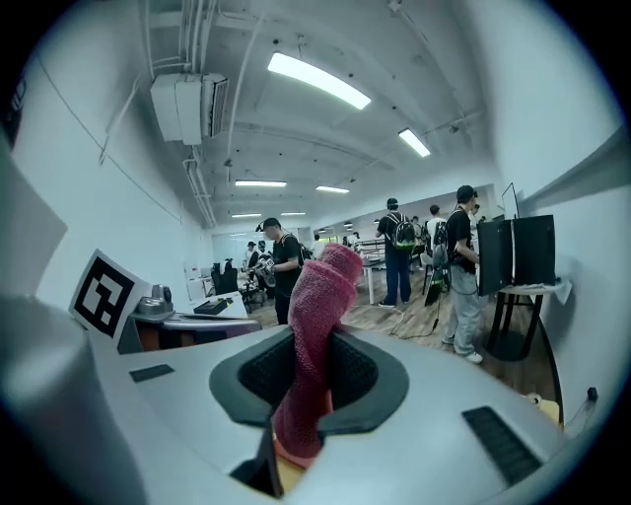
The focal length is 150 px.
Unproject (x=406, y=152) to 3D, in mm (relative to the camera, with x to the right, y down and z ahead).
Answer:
(2497, -2576, 3218)

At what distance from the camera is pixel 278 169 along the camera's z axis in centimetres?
394.7

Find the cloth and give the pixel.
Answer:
[320, 297]

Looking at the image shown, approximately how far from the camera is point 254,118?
1956 mm

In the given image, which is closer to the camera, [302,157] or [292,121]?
[292,121]

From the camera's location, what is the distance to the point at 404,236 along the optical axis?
2075 millimetres

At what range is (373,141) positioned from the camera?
113.65 inches

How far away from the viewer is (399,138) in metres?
2.663

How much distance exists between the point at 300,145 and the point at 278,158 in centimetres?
71.0

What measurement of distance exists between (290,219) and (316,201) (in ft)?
4.394

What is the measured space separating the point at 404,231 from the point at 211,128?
3.065m

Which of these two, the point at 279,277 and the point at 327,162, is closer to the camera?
the point at 279,277

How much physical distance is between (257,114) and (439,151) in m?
4.260

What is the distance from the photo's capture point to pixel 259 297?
3806 mm

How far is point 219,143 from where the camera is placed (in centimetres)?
240.3

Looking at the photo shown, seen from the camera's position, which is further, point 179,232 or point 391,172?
point 391,172

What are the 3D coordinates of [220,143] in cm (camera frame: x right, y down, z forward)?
(-194.4, -217.6, 241.6)

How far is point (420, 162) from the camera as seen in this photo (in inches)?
134.48
